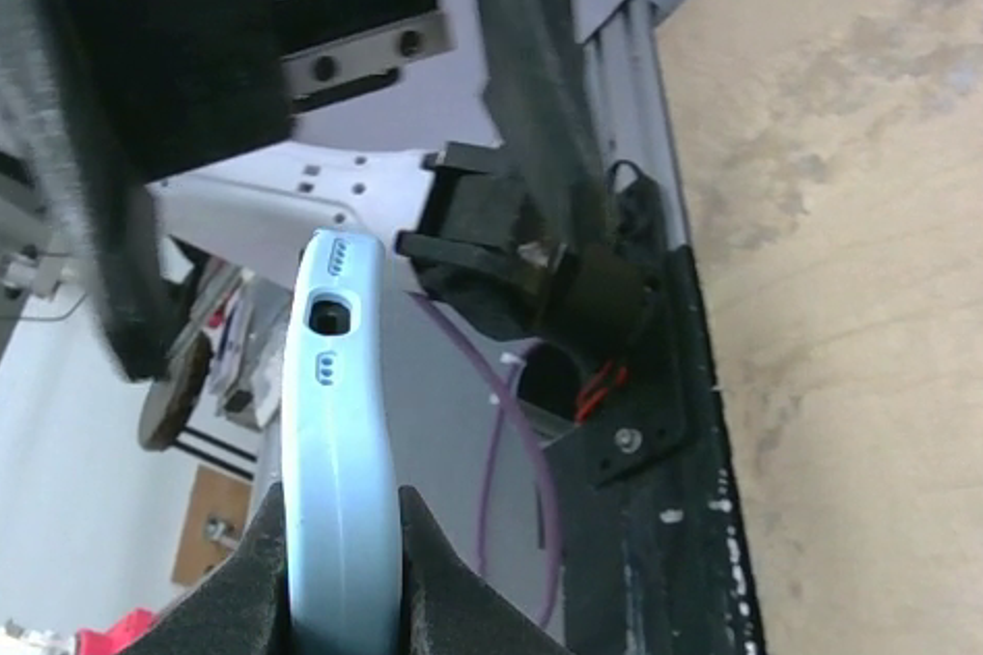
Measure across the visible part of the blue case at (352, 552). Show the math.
Actual size ≈ 1.1 cm
Opposite edges: (289, 555), (398, 550)
Apparent size = sqrt((398 - 289)^2 + (555 - 550)^2) = 109 px
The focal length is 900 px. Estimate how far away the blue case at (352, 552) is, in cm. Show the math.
Depth = focal length * actual size / apparent size = 900 * 1.1 / 109 = 9.1 cm
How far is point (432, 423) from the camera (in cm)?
70.6
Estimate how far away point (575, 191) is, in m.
0.142
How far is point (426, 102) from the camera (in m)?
0.763
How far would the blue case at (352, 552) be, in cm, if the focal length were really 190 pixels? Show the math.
Depth = focal length * actual size / apparent size = 190 * 1.1 / 109 = 1.9 cm
